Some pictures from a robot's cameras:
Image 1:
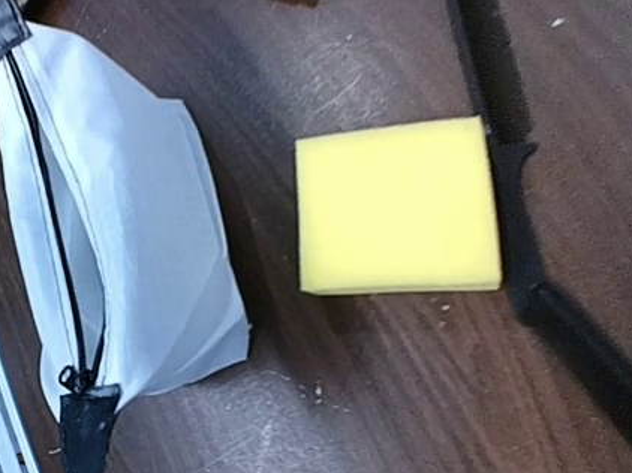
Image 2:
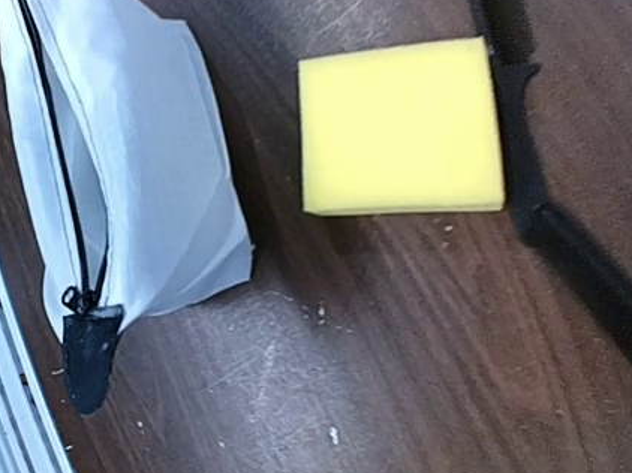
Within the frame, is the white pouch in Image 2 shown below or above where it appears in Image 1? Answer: above
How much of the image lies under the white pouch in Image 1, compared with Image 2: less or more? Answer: less
